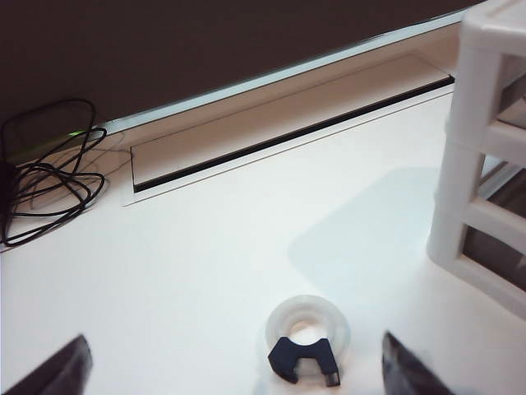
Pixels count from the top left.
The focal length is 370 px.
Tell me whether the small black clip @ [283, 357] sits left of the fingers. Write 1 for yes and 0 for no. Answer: 0
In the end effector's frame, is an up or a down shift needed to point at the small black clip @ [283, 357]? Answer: down
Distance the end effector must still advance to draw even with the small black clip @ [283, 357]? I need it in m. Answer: 0.076
